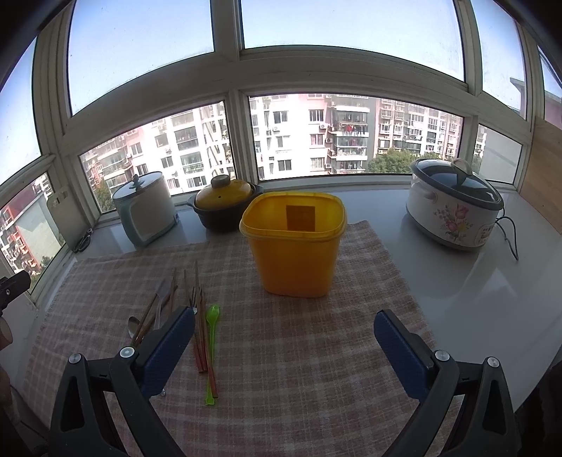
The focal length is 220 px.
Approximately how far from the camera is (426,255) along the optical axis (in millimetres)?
402

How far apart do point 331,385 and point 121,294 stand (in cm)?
45.3

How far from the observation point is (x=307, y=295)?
34.6cm

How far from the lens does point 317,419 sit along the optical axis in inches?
7.83

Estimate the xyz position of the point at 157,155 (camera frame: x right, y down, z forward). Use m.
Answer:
(-0.414, -0.295, 0.585)

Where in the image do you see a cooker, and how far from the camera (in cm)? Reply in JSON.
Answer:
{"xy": [453, 207], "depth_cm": 33.9}

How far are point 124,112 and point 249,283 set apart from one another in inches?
24.51

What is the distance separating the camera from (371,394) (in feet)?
0.70

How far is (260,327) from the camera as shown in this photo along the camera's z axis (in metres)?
0.32

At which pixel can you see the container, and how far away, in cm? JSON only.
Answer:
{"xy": [295, 253], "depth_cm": 27.9}

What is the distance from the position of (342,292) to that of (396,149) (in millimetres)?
593

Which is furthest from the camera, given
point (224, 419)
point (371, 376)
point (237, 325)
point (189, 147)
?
point (189, 147)

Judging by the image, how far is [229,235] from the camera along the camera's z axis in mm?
507

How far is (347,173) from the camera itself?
2.280ft

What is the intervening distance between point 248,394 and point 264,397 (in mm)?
22

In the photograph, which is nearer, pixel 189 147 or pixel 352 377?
pixel 352 377

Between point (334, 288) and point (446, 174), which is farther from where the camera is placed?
point (446, 174)

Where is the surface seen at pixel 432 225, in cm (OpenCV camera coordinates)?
(33.6, -4.3, 40.2)

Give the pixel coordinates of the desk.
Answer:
[492, 281]

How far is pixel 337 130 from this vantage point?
59.9cm
